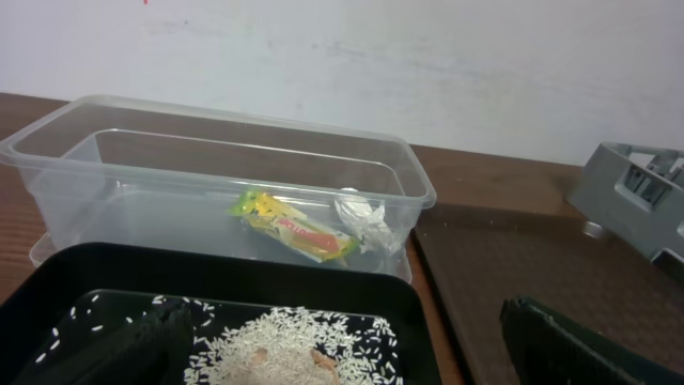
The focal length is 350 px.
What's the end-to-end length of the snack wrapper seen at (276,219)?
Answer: 0.101 m
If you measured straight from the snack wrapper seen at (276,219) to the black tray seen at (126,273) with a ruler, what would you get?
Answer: 0.121 m
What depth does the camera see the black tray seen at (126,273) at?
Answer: 0.263 m
